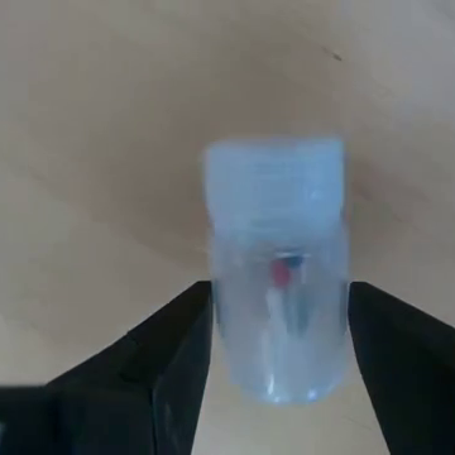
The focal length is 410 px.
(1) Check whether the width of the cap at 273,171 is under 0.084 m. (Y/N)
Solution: Y
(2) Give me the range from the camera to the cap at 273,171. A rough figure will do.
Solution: It's about 4 in away.
